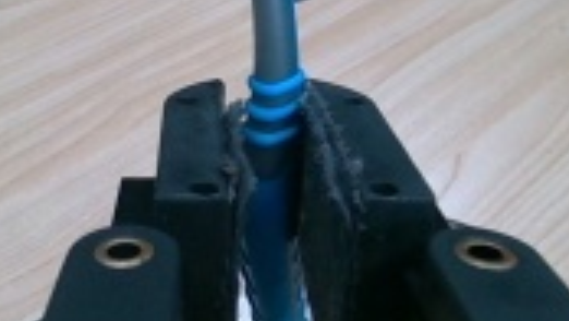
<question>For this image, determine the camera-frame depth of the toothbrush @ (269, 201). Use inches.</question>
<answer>About 4.0 in.</answer>
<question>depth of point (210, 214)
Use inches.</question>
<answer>About 3.1 in.</answer>
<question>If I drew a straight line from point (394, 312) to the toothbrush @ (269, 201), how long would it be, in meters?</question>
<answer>About 0.026 m.</answer>
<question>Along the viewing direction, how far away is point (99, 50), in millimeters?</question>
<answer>About 357 mm.</answer>
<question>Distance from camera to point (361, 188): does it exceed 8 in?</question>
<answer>Nope.</answer>
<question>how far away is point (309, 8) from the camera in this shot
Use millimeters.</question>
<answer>About 393 mm.</answer>
